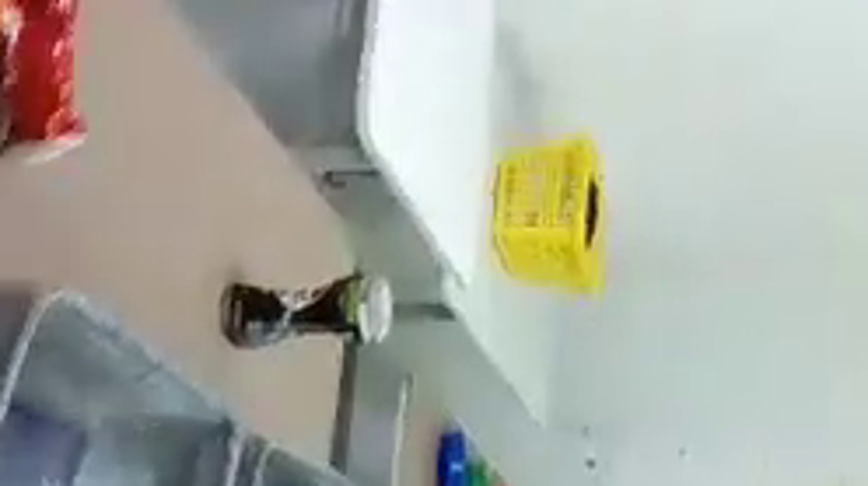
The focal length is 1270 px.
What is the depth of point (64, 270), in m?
0.803
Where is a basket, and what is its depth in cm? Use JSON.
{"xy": [547, 225], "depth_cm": 246.3}
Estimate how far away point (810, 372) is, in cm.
357.2
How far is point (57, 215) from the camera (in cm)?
78.8
